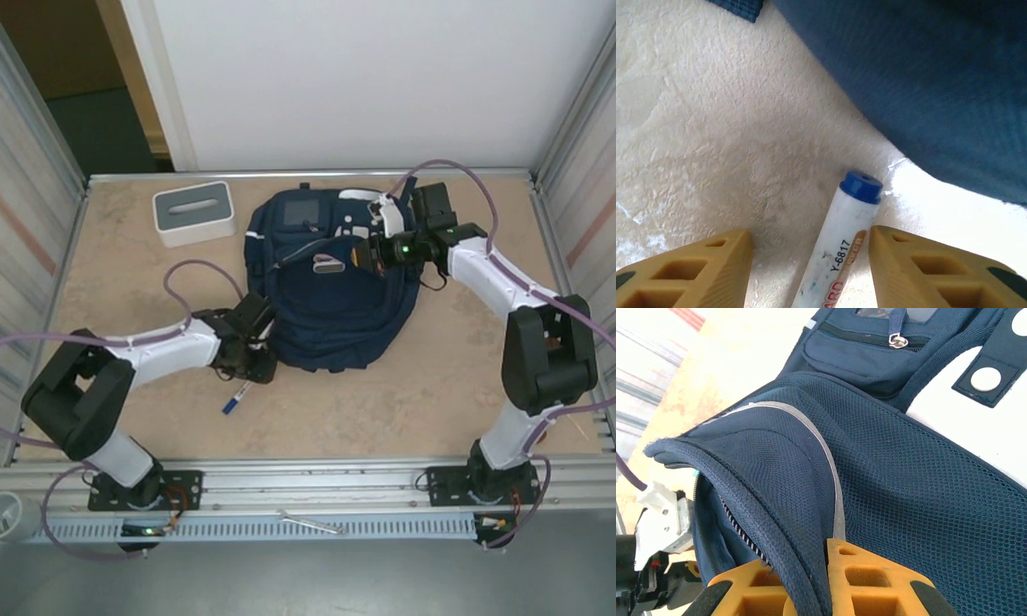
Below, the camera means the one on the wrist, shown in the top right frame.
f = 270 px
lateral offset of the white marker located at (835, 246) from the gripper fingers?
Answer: right: 0.9 cm
